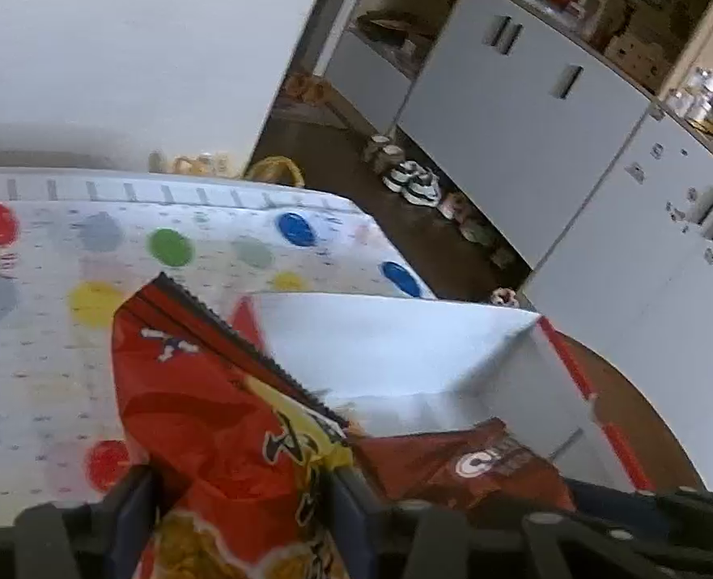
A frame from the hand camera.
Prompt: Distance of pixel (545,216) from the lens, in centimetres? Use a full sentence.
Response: The estimated depth of pixel (545,216) from the camera is 215.0 cm.

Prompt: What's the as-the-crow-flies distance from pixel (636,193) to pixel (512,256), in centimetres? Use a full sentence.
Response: From pixel (636,193) to pixel (512,256) it is 66.1 cm.

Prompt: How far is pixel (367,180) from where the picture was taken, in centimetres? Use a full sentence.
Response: Along the camera's viewing axis, pixel (367,180) is 257.7 cm out.

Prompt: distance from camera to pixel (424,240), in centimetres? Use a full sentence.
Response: The depth of pixel (424,240) is 238.5 cm.

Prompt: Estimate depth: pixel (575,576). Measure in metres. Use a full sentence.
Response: Pixel (575,576) is at a depth of 0.083 m.

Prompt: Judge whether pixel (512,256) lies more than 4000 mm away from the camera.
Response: nope

